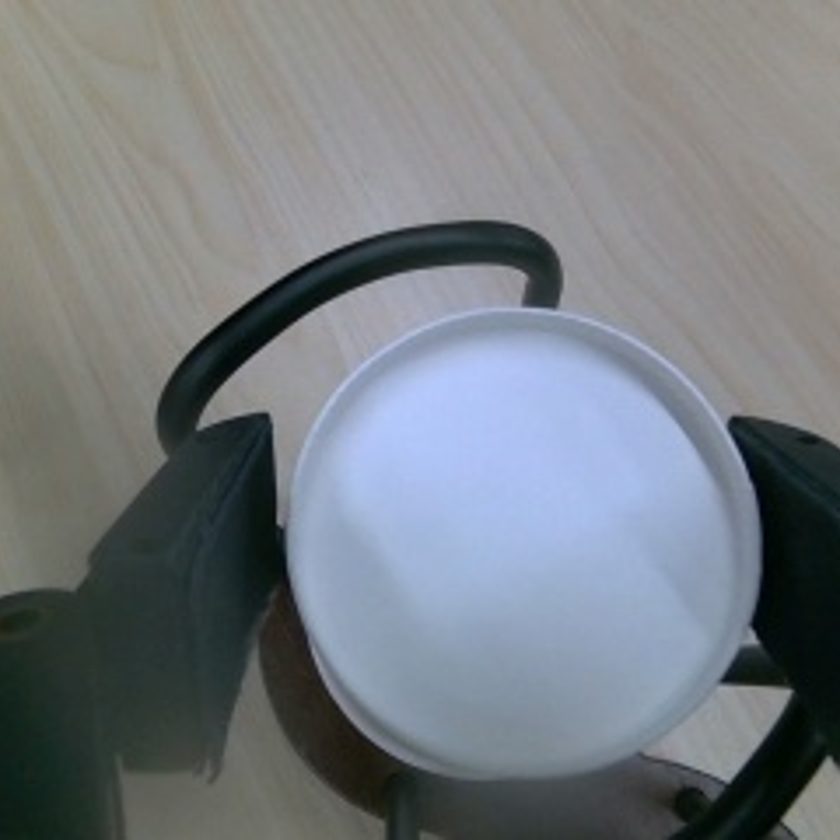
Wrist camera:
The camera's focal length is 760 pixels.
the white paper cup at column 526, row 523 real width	50 millimeters
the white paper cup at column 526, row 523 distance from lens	83 millimeters
